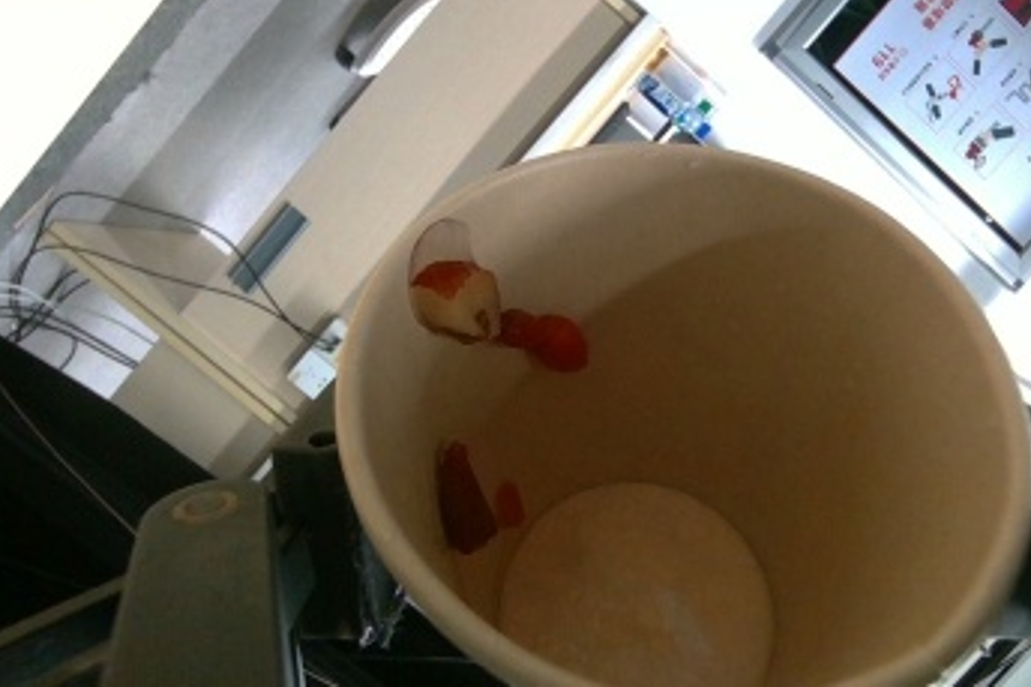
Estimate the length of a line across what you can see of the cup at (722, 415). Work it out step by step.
Real span ≈ 7.4 cm
Edge pixels: (337, 415), (1026, 415)
Span in pixels = 1026 − 337 = 689 px
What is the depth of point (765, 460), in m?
0.13
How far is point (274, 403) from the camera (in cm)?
141.7
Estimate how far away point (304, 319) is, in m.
1.43
